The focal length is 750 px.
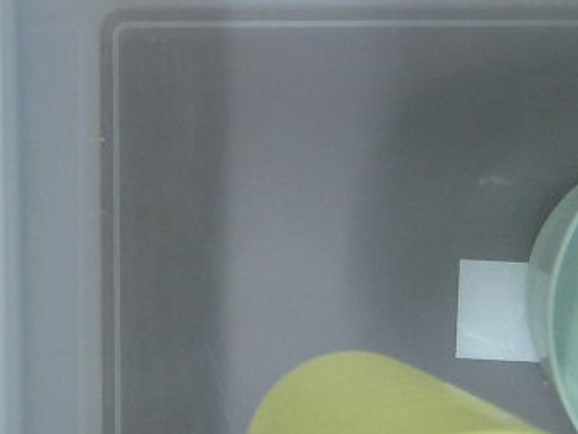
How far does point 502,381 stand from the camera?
0.931ft

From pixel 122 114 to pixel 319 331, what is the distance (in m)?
0.10

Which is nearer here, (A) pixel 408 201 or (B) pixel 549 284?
(B) pixel 549 284

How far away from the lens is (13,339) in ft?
0.56

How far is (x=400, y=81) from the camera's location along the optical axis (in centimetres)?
27.1

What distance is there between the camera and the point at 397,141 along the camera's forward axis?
273 millimetres

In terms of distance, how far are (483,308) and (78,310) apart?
5.66 inches

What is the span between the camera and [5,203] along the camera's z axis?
0.17 meters

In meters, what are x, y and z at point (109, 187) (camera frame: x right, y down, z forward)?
(-0.064, -0.010, 0.263)

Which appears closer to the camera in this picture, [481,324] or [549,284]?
[549,284]

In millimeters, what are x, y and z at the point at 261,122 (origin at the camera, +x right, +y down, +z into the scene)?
(-10, -34, 267)

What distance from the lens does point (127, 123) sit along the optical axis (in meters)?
0.26

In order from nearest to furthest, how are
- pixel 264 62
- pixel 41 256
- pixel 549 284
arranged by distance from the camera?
pixel 41 256
pixel 549 284
pixel 264 62

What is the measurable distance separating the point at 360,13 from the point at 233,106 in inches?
2.19

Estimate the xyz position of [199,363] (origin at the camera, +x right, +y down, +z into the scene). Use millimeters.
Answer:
(-32, 52, 272)

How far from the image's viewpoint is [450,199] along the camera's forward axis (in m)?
0.28

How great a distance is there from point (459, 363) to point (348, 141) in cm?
8.8

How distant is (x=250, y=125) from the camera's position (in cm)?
26.7

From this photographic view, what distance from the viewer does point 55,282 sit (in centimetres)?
22.1

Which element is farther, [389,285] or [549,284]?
[389,285]

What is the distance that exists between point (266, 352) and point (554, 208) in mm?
115

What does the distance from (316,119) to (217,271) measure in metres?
0.07

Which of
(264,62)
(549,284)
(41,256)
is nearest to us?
(41,256)
